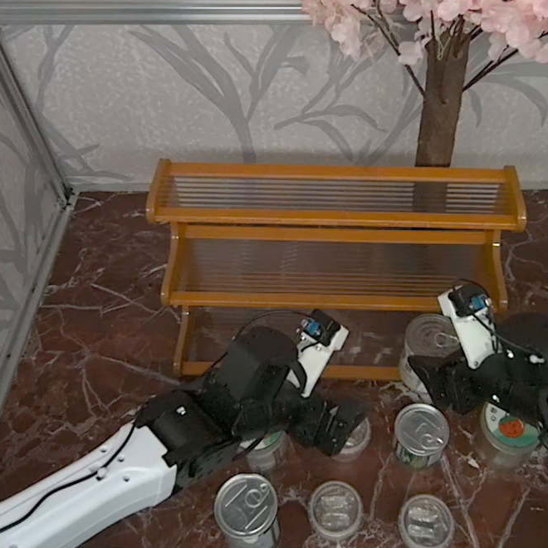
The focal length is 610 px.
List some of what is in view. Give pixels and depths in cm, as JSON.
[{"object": "green white tin can", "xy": [247, 506], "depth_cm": 73.5}]
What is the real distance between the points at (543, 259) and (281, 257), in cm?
48.3
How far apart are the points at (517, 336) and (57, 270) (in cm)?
84.3
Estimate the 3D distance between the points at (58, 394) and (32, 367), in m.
0.073
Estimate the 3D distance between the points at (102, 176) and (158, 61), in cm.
31.2
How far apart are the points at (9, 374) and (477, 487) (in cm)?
75.6
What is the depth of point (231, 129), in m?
1.169
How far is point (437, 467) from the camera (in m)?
0.873
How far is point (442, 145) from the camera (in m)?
0.902
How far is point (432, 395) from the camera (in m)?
0.721
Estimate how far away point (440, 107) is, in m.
0.847
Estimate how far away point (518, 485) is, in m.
0.863
